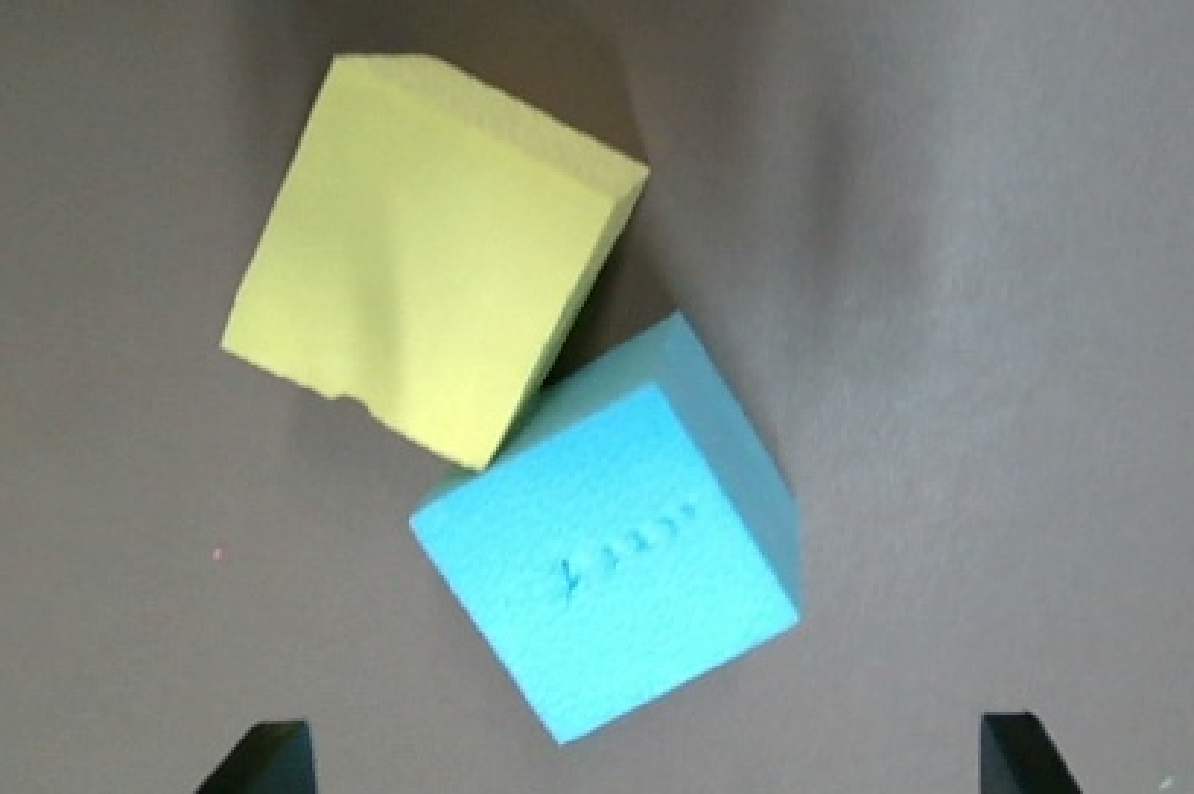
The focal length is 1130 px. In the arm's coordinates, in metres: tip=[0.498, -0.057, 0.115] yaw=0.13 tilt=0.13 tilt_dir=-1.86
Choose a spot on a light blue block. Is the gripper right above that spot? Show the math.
Light blue block: at (617, 553)
Where the gripper would land: (684, 550)
Gap right in the image ≈ -0.013 m
Gap up in the image ≈ 0.000 m
Image right, in the arm's axes = (cos(yaw), sin(yaw)) = (cos(0.13), sin(0.13)) = (0.992, 0.130)
Image up, in the arm's axes = (-sin(yaw), cos(yaw)) = (-0.130, 0.992)
Move = gap right × image right + gap up × image up = -0.013 × (0.992, 0.130) + 0.000 × (-0.130, 0.992) = (-0.013, -0.002) m
Goal = tip + move = (0.498, -0.057) + (-0.013, -0.002) = (0.485, -0.059) m
Length of the move = √((-0.013)² + (-0.002)²) = 0.013 m
Lined up (within 0.02 m)? 0.013 < 0.02, so yes
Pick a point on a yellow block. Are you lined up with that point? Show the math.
Yellow block: at (442, 229)
Where the gripper would land: (684, 550)
Gap right in the image ≈ -0.043 m
Gap up in the image ≈ 0.064 m
Image right, in the arm's axes = (cos(yaw), sin(yaw)) = (cos(0.13), sin(0.13)) = (0.992, 0.130)
Image up, in the arm's axes = (-sin(yaw), cos(yaw)) = (-0.130, 0.992)
Move = gap right × image right + gap up × image up = -0.043 × (0.992, 0.130) + 0.064 × (-0.130, 0.992) = (-0.051, 0.058) m
Goal = tip + move = (0.498, -0.057) + (-0.051, 0.058) = (0.447, 0.001) m
Length of the move = √((-0.051)² + 0.058²) = 0.077 m
Lined up (within 0.02 m)? 0.077 ≥ 0.02, so no
